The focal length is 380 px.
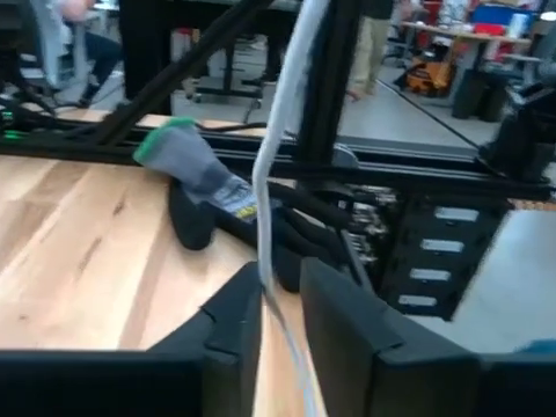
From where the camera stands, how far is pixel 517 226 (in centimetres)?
207.8

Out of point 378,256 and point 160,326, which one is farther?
point 378,256

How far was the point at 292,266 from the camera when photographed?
261 mm

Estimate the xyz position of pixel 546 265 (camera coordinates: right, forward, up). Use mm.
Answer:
(1199, 1755, -258)

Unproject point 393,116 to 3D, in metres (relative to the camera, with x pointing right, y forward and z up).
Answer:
(1.094, 3.676, 0.880)

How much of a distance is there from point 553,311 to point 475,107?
110.41 inches

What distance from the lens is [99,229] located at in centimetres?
28.3

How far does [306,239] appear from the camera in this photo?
28.8 cm

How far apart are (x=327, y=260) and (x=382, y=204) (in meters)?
0.21

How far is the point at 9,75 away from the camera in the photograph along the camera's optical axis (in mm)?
373

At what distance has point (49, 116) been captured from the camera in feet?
1.32

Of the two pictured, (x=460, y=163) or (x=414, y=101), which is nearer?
(x=460, y=163)

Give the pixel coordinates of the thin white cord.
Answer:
[263,174]

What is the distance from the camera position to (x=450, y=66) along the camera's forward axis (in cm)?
399.9

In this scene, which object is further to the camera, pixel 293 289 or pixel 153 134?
pixel 153 134

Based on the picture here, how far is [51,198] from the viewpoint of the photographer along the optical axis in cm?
31.2

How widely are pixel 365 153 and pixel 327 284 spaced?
0.40 meters

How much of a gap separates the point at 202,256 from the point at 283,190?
10.3 cm
